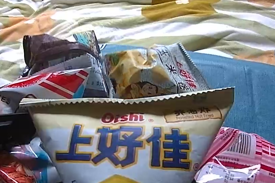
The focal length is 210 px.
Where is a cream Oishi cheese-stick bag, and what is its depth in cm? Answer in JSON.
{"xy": [130, 150], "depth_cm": 8.3}
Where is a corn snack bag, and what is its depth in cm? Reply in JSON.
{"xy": [150, 75], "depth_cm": 17.5}
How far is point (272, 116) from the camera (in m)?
0.198
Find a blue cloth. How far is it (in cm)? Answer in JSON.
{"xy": [246, 86], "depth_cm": 22.4}
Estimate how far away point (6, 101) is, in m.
0.116
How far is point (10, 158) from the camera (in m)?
0.106
